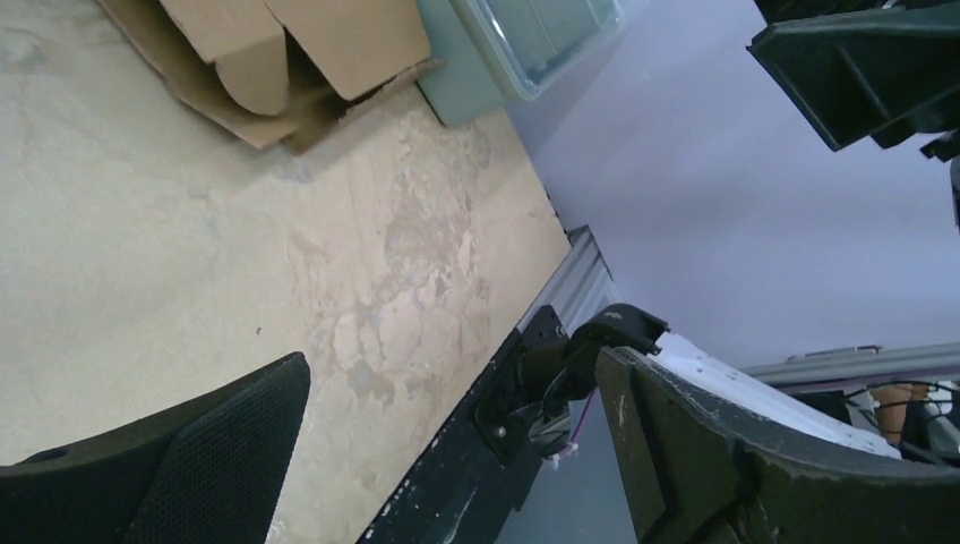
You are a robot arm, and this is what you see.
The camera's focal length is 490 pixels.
- the cardboard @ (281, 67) left-right offset from the gripper axis (inches): left by 5.0
- gripper advance to level with the cardboard (inches): 9.2
- L/R offset from the fingertips to the plastic bin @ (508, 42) (inches): right by 1.1
